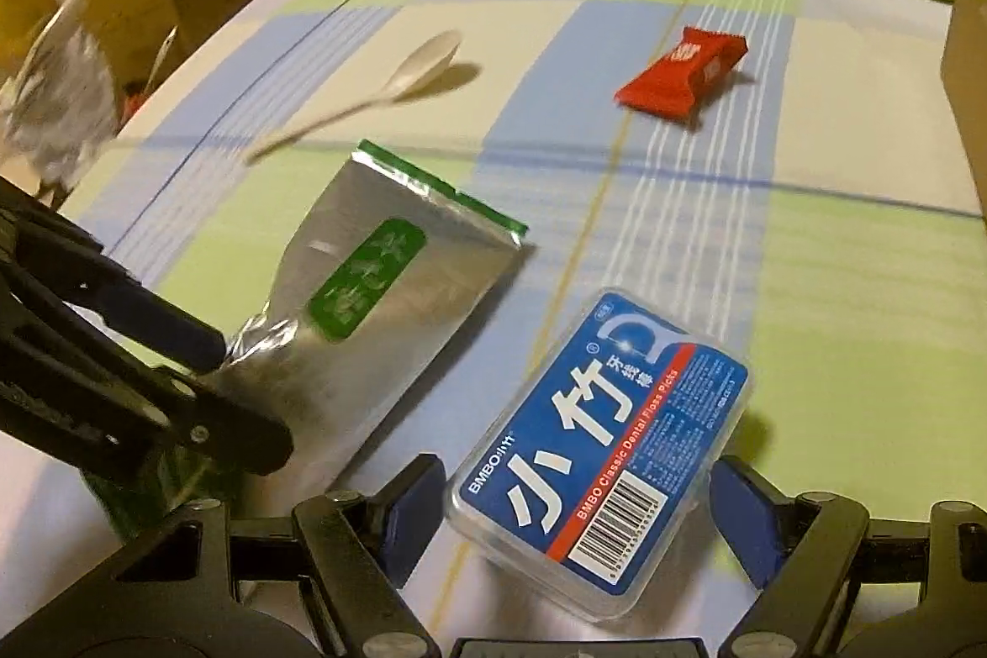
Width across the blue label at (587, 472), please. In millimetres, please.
41
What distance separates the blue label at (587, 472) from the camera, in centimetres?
13.3
